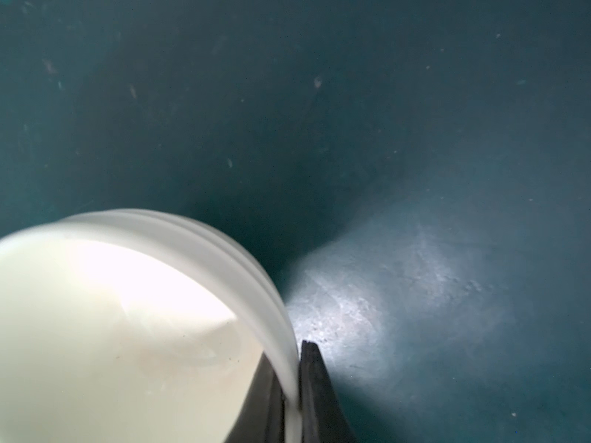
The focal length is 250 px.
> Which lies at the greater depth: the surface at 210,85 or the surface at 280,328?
surface at 210,85
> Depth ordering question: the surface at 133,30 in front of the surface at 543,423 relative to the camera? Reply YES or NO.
YES
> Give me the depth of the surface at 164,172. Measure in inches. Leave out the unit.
4.8
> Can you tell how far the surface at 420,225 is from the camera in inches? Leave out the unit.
4.6
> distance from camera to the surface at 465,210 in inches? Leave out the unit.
4.5
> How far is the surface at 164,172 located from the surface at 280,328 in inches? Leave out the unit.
3.6
